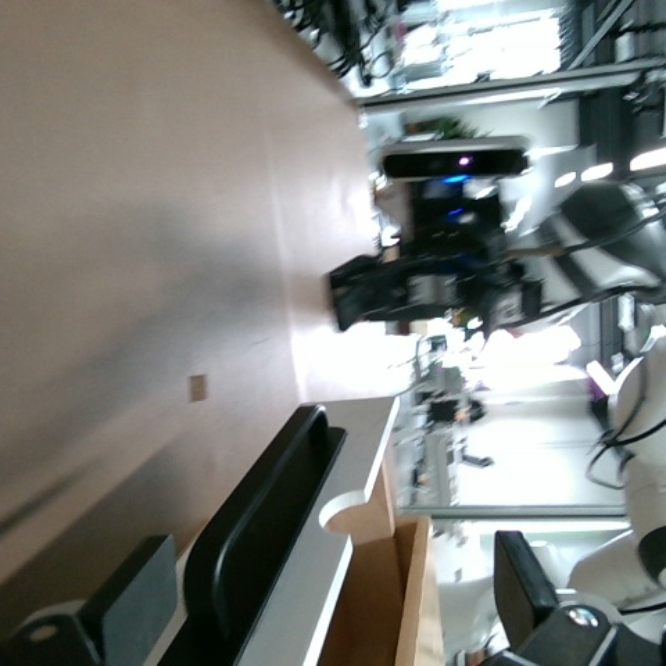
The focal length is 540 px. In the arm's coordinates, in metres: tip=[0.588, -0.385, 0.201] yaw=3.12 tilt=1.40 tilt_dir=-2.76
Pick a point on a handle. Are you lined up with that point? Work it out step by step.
Handle: at (265, 521)
Where the gripper would land, going straight down: left of the image
Offset right in the image ≈ 0.067 m
Offset up in the image ≈ 0.005 m
Image right, in the arm's axes = (cos(yaw), sin(yaw)) = (cos(3.12), sin(3.12)) = (-1.000, 0.022)
Image up, in the arm's axes = (-sin(yaw), cos(yaw)) = (-0.022, -1.000)
Move = offset right × image right + offset up × image up = 0.067 × (-1.000, 0.022) + 0.005 × (-0.022, -1.000) = (-0.067, -0.004) m
New position = tip + move = (0.588, -0.385) + (-0.067, -0.004) = (0.521, -0.389) m
Length of the move = √((-0.067)² + (-0.004)²) = 0.067 m
Lined up (within 0.02 m)? 0.067 ≥ 0.02, so no
